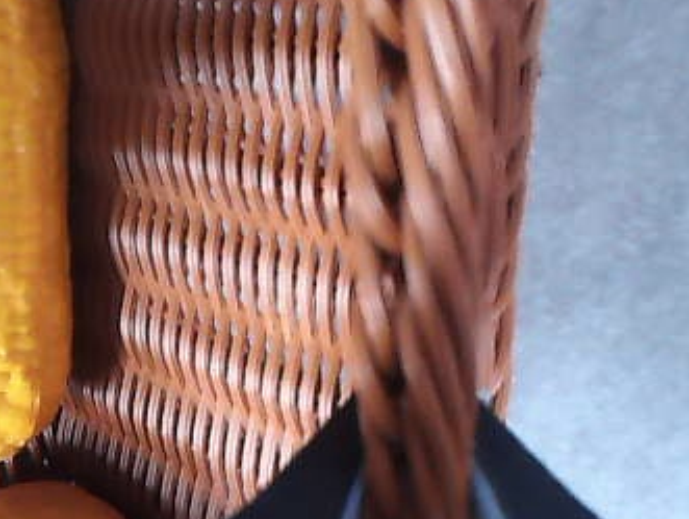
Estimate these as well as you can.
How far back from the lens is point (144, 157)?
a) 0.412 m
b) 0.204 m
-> b
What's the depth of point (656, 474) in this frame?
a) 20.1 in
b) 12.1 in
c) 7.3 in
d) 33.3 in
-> b
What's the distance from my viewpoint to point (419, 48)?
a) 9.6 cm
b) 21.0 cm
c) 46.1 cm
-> a
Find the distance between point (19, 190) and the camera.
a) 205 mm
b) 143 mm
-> a
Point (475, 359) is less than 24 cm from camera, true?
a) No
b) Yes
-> b
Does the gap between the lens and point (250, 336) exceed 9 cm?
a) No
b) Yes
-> b
